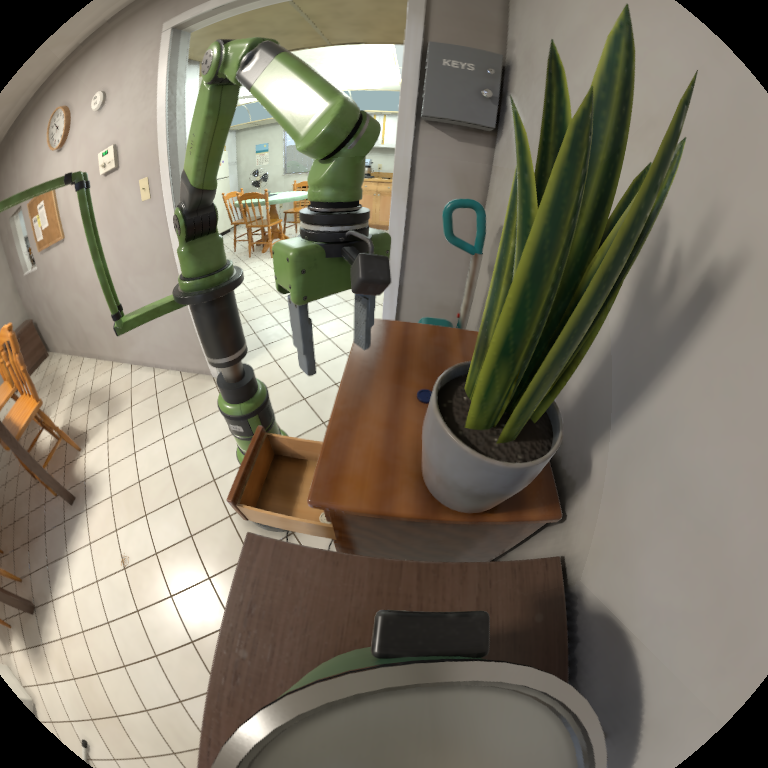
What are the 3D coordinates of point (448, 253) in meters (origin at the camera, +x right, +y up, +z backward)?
(0.253, 0.512, -1.043)

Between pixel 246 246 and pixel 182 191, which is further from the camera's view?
pixel 246 246

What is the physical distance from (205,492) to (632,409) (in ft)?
4.795

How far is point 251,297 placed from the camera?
8.010 ft

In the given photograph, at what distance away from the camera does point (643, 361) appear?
229 mm

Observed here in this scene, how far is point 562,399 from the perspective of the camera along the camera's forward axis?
0.403 metres

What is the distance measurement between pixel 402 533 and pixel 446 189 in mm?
1060

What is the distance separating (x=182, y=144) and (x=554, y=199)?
5.207 ft

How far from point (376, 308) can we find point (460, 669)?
2399mm

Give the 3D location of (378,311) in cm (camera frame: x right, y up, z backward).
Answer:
(-4.5, 59.3, -232.7)

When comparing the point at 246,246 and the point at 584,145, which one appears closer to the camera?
the point at 584,145

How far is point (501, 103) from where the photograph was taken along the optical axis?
60.3cm

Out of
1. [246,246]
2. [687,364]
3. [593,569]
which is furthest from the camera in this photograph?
[246,246]

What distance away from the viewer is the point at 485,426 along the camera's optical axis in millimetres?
266

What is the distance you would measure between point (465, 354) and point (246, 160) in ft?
20.532

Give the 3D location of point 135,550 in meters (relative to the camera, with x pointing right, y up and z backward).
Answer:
(-1.106, -0.741, -0.800)

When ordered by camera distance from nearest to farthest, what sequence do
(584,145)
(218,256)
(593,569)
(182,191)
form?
(584,145)
(593,569)
(182,191)
(218,256)

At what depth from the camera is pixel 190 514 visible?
99.8 cm

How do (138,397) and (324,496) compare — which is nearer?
(324,496)

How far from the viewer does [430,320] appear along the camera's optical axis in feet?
3.225

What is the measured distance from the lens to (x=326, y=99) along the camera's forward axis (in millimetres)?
147

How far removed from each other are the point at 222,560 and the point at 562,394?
125.1 cm

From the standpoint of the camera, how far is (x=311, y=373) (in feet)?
1.014
